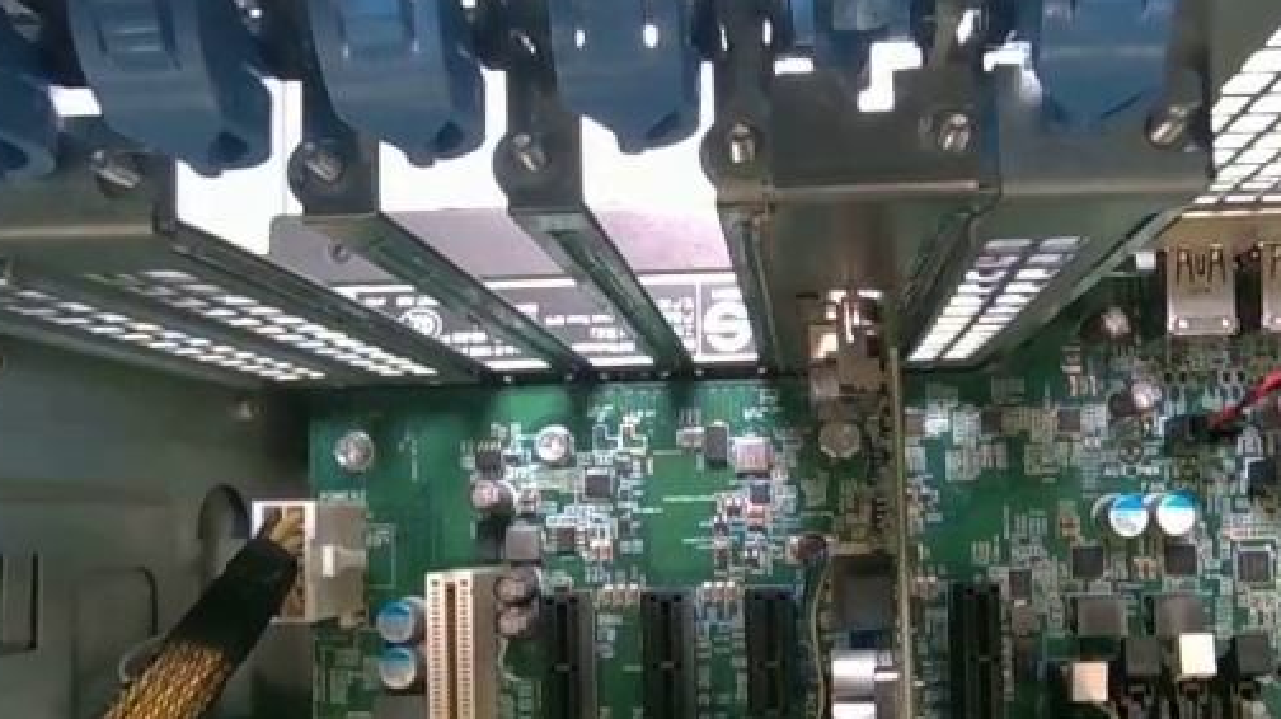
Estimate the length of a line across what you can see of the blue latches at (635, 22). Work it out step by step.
Actual size: about 1.2 cm
Endpoints: (551, 33), (690, 16)
Size in the image = sqrt((690 - 551)^2 + (33 - 16)^2) = 140 px
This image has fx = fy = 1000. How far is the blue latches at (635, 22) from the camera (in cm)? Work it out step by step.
Depth = focal length * actual size / size in the image = 1000 * 1.2 / 140 = 8.6 cm
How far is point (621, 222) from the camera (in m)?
0.11
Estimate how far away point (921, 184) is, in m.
0.10
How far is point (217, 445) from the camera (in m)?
0.19
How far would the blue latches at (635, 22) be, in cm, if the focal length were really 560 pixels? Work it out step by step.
Depth = focal length * actual size / size in the image = 560 * 1.2 / 140 = 4.8 cm
